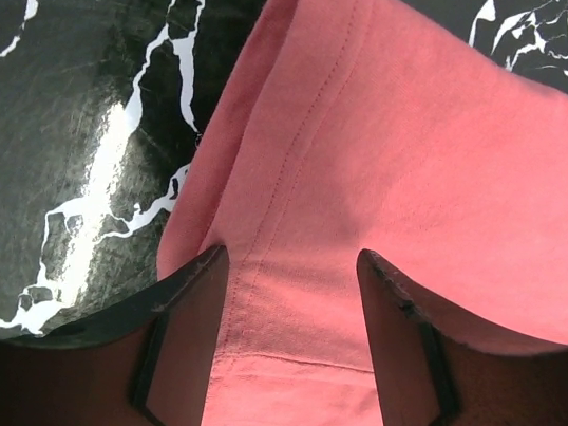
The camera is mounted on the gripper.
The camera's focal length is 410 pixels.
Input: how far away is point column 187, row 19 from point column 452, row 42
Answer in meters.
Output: 0.085 meters
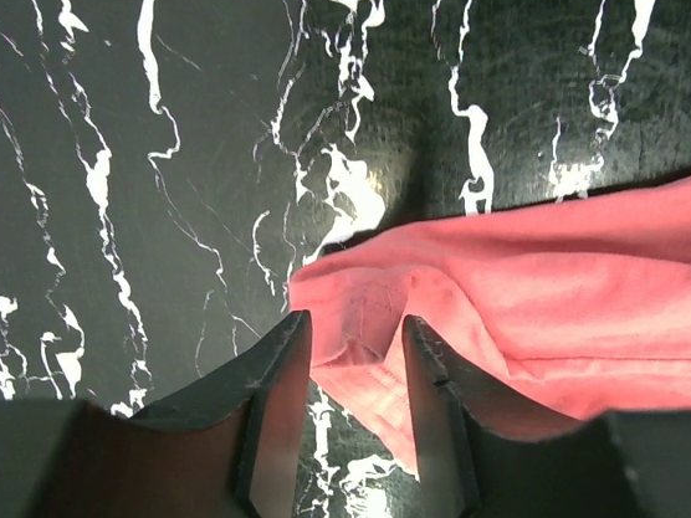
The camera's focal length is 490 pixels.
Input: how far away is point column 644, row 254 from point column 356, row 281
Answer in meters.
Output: 0.110 meters
